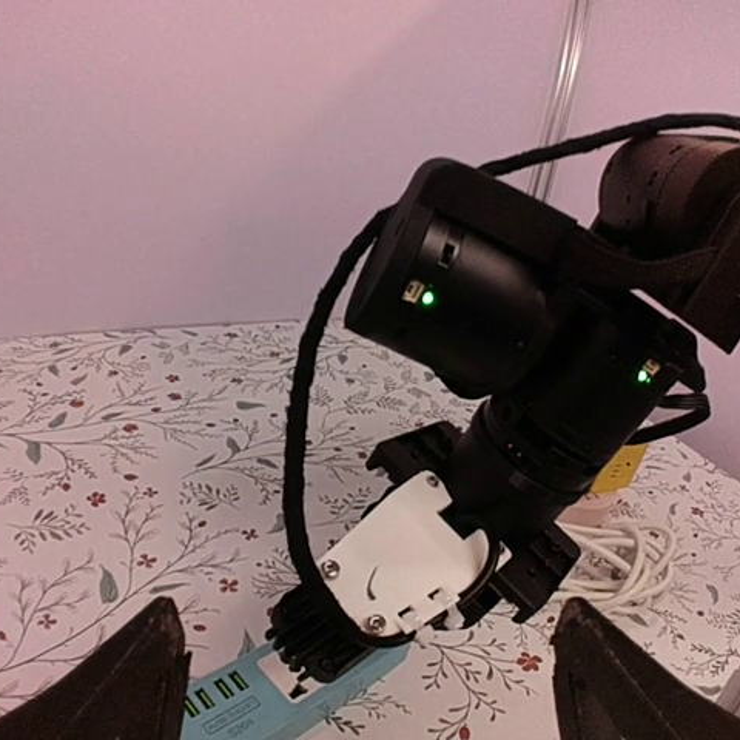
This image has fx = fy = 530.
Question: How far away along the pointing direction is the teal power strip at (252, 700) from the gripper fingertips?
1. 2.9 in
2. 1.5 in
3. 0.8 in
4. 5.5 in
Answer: 1. 2.9 in

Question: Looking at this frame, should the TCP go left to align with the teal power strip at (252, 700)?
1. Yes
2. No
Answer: 1. Yes

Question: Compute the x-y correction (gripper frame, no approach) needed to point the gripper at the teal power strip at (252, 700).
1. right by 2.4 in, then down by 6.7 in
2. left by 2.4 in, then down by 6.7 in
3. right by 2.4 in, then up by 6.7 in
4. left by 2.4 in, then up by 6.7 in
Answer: 2. left by 2.4 in, then down by 6.7 in

